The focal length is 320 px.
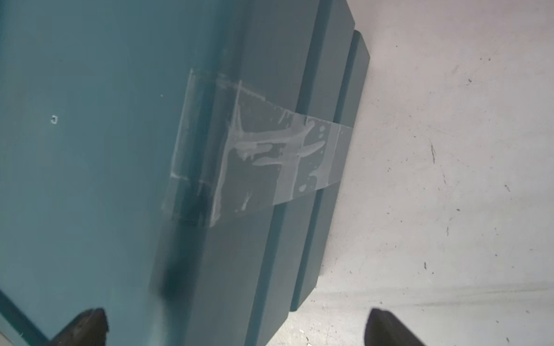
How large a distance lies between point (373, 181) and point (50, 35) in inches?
10.22

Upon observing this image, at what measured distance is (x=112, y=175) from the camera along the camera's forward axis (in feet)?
0.398

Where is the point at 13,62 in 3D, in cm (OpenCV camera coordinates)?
(-14.3, -5.6, 15.2)

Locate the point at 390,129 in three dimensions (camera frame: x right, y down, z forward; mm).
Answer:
(98, -37, 290)

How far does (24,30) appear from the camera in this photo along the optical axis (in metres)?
0.148

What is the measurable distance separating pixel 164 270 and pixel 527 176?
0.266 metres

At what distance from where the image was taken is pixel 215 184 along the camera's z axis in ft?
0.338

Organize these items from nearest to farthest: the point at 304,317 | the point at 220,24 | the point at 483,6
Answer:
1. the point at 220,24
2. the point at 483,6
3. the point at 304,317

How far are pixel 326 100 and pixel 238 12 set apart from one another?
0.108 metres

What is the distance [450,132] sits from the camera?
0.273 meters

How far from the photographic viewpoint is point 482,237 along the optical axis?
0.266 meters

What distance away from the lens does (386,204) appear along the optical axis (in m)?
0.291

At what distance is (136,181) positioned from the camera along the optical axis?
0.382 feet

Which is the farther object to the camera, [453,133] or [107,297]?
[453,133]

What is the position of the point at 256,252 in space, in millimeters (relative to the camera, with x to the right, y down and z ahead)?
(-10, 33, 148)

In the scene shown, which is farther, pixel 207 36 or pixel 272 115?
pixel 272 115

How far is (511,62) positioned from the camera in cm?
25.8

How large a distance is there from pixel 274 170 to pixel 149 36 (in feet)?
0.246

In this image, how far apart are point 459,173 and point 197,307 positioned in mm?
237

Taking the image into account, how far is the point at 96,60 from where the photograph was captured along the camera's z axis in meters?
0.125

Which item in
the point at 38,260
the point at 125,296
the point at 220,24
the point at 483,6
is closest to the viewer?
the point at 220,24

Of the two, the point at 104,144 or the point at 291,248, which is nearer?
the point at 104,144

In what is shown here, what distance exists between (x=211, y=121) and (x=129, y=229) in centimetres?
5.5
